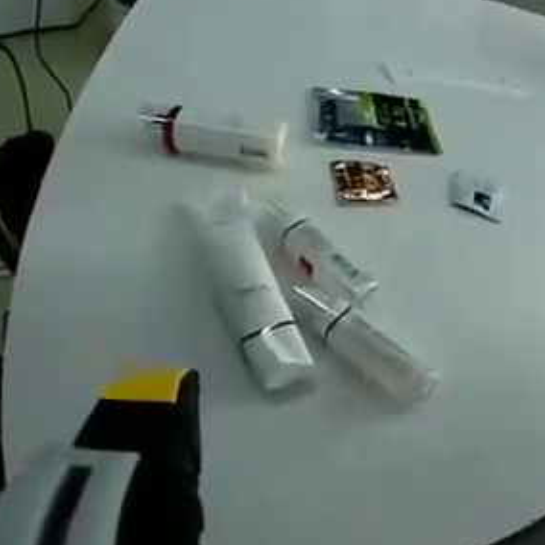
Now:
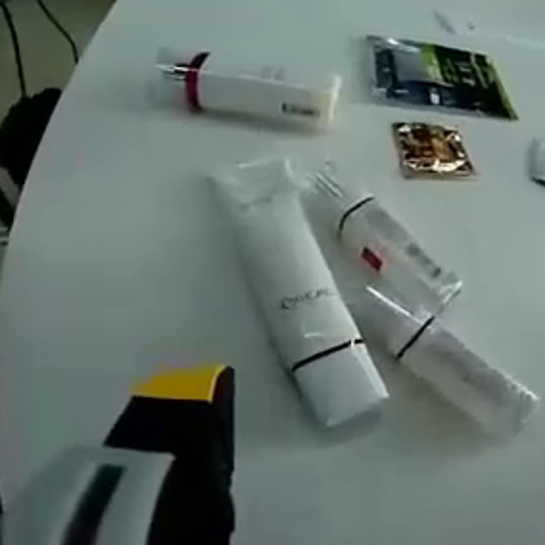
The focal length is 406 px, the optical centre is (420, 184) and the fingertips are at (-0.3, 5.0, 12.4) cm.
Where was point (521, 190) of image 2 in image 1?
[439, 212]
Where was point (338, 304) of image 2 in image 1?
[278, 297]
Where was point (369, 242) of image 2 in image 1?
[304, 252]
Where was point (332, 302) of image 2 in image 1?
[274, 296]
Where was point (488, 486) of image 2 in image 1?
[399, 446]
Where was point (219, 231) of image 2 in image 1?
[189, 246]
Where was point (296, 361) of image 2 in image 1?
[244, 336]
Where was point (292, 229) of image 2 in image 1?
[245, 244]
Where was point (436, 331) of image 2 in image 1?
[352, 318]
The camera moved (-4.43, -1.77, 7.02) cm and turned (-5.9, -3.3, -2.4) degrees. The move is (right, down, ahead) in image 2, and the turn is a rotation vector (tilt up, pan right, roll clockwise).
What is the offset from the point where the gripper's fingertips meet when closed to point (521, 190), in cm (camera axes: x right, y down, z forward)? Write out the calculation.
Match in image 1: (439, 212)
Lens distortion: small
Without the rotation = (439, 212) rotated by (5.9, 3.3, 2.4) degrees = (462, 171)
Shift in x = 462 - 521 = -59 px
Pixels from centre = 462 - 420 = 42 px
Depth = (focal length × move right - pixels from centre × move ahead) / shift = (406 × (-4.43) - 42 × 7.02) / (-59) = (-1798.58 - 294.84) / (-59) = -2093.42 / (-59) = 35.5 cm
Right of the camera = (x - centre x) × depth / focal length = (521 - 420) × 35.5 / 406 = 8.8 cm
Down from the camera = (y - centre y) × depth / focal length = (190 - 184) × 35.5 / 406 = 0.5 cm
From the fingertips = (right, down, depth) - fingertips = (8.8, 0.5, 35.5) - (-0.3, 5.0, 12.4) = (9.1, -4.5, 23.1) cm
Between the fingers? no
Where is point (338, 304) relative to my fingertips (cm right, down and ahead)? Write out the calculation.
Match in image 1: (278, 297)
Lens distortion: too large to triangulate
Depth by eye ≈ 20.9 cm
Right of the camera ≈ -4.4 cm
Down from the camera ≈ 6.4 cm
From the fingertips = (right, down, depth) - fingertips = (-4.4, 6.4, 20.9) - (-0.3, 5.0, 12.4) = (-4.1, 1.4, 8.5) cm
Between the fingers? no
